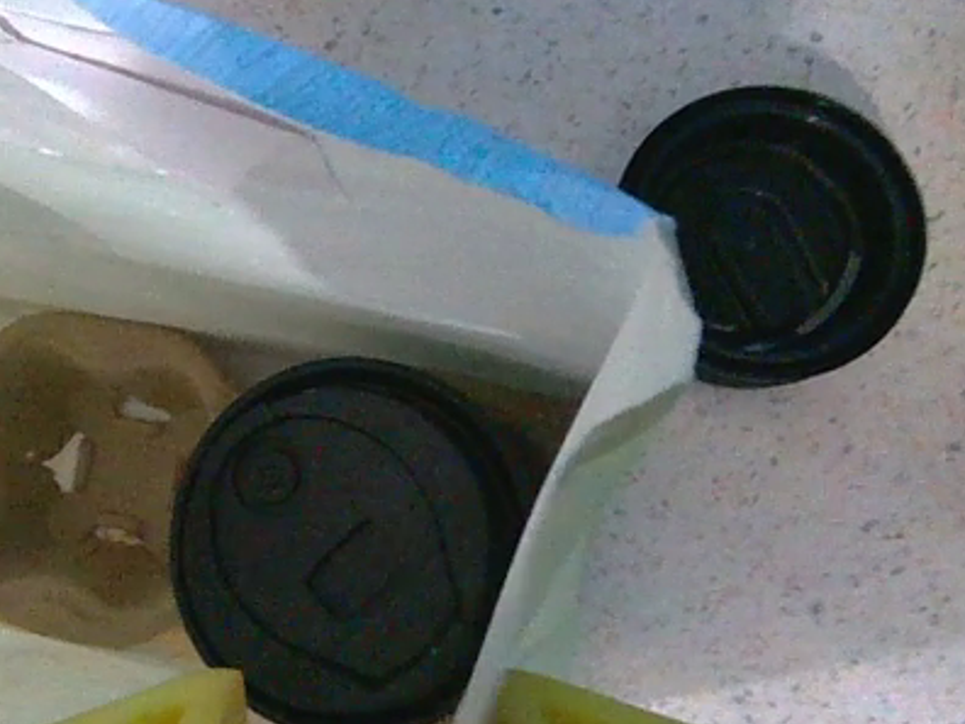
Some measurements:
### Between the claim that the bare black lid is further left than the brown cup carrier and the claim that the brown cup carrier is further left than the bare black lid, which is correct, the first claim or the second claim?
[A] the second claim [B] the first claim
[A]

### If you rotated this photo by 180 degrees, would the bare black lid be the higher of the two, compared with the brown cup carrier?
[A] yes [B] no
[B]

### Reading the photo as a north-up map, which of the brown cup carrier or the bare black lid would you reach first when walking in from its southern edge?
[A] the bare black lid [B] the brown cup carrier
[B]

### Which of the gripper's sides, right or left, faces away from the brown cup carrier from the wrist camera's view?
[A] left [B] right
[B]

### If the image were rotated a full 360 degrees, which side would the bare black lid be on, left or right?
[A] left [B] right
[B]

